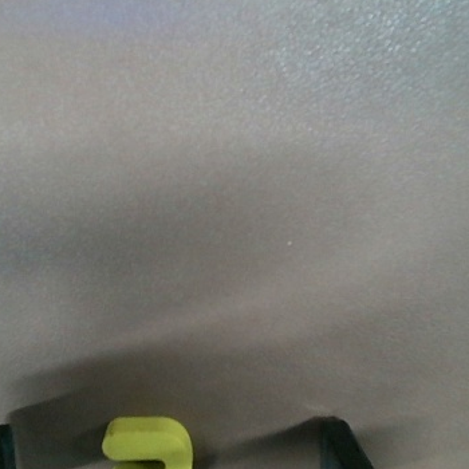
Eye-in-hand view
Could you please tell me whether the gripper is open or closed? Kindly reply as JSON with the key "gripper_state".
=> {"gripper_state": "open"}
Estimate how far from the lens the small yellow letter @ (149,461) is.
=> 0.148 m
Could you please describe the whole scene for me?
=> The photo shows a plain, greyish surface with a slight texture, some soft shadows and a brighter, shinier patch at the top right. At the bottom edge, a yellow-green curved piece is partly in view, with dark gripper tips on either side of it.
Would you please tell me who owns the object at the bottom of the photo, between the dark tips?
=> I'm sorry, but I can't tell who owns it from the photo.
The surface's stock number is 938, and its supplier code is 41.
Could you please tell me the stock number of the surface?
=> The stock number of the surface is 938.
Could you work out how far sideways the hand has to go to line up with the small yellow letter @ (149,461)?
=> left 0.005 m
